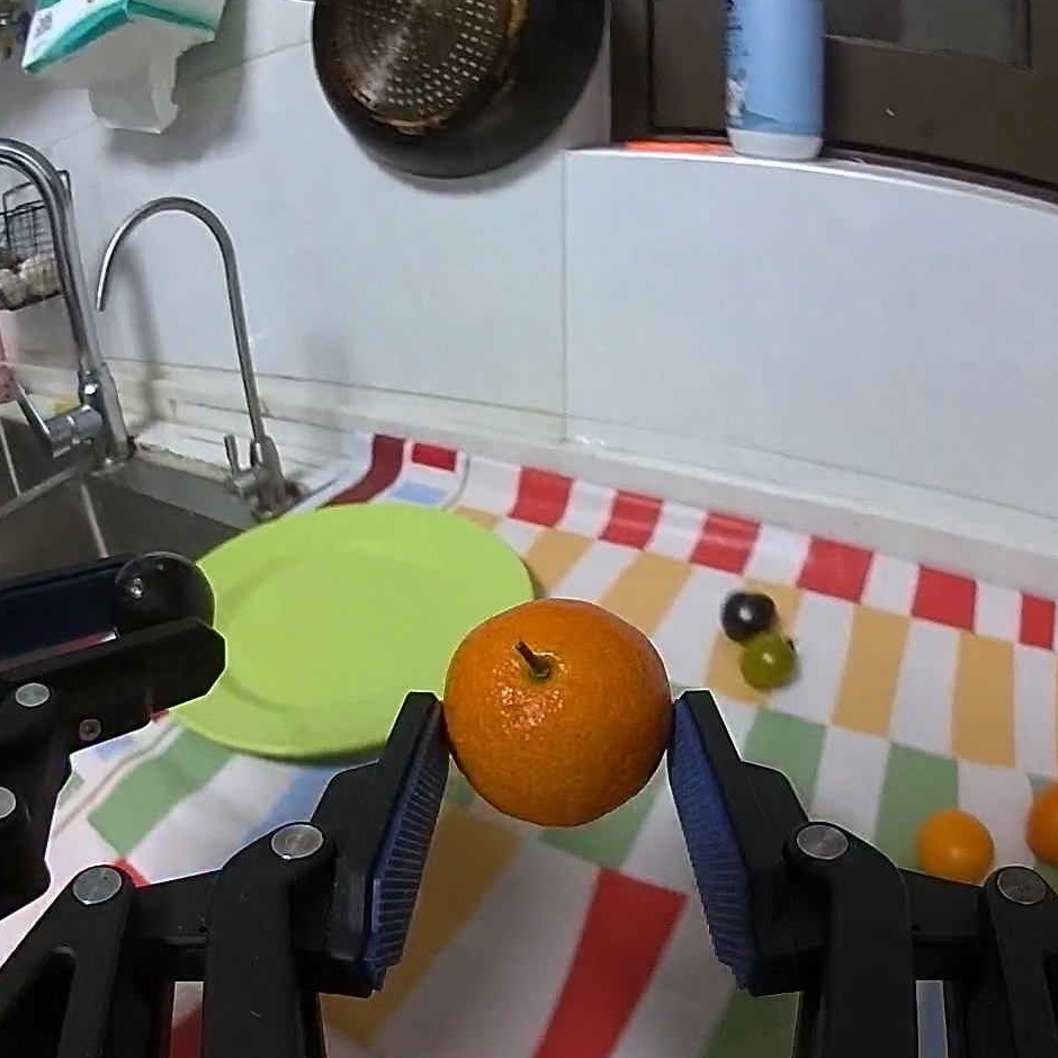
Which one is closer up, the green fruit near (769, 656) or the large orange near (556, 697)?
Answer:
It looks like the large orange is nearer.
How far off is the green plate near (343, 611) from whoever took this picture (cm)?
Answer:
38.7 cm from the camera.
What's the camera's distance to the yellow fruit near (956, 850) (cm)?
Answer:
About 21.7 cm from the camera.
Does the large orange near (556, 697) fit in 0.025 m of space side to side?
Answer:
no
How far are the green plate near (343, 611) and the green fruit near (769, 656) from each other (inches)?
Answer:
Roughly 9.3 in.
